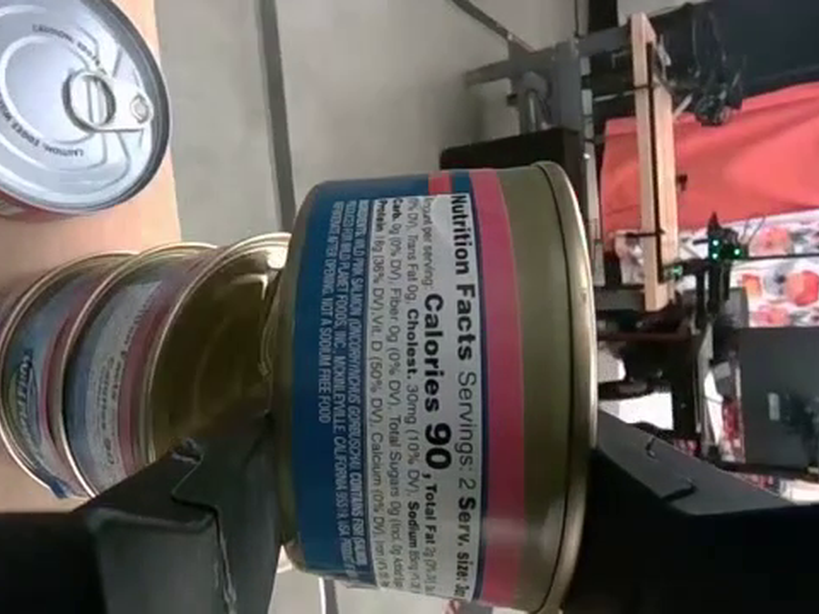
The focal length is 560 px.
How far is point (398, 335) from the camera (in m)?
0.079
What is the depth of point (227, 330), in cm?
11.8
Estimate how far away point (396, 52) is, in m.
2.208
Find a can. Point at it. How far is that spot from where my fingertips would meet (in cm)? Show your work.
Where the fingertips would meet: pixel (412, 399), depth ≈ 10.9 cm
Can: pixel (434, 338), depth ≈ 7.8 cm
Forward = object depth - fingertip depth = 7.8 - 10.9 = -3.1 cm
Right of the fingertips ≈ 0.0 cm
Down from the fingertips ≈ -1.4 cm
Distance = sqrt(forward^2 + right^2 + down^2) = sqrt((-3.1)^2 + 0.0^2 + (-1.4)^2) = 3.4 cm
